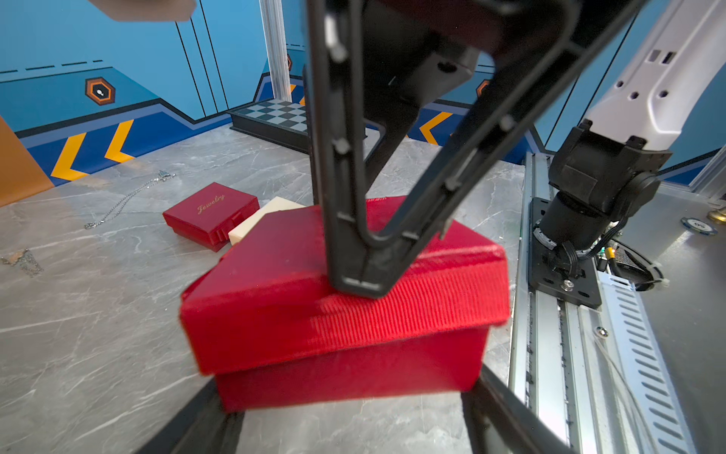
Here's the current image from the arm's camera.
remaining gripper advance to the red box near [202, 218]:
23 centimeters.
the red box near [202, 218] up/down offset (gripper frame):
Down: 5 centimeters.
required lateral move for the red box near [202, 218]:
Left.
